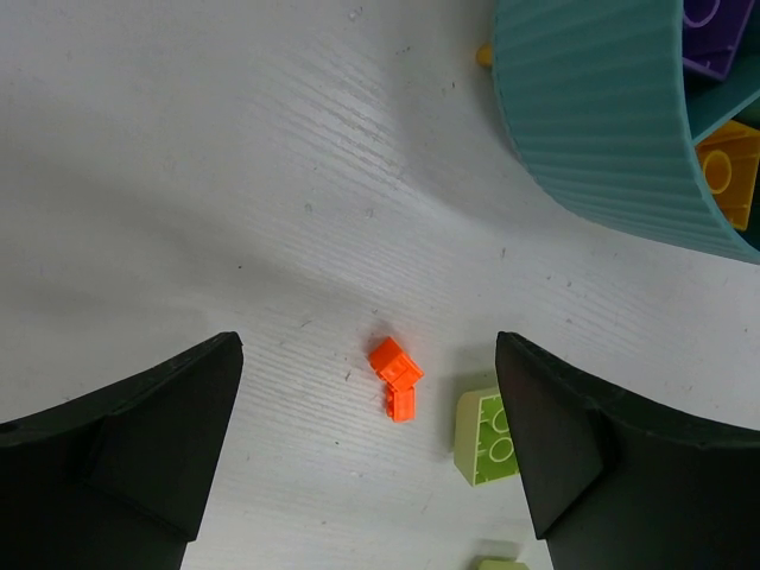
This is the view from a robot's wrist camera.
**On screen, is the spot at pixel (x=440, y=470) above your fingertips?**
no

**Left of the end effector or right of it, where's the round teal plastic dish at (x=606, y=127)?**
right

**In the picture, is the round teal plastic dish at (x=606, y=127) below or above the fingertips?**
above

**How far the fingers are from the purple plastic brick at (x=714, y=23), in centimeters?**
12.8 centimeters

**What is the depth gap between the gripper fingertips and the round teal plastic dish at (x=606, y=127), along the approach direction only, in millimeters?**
33 millimeters

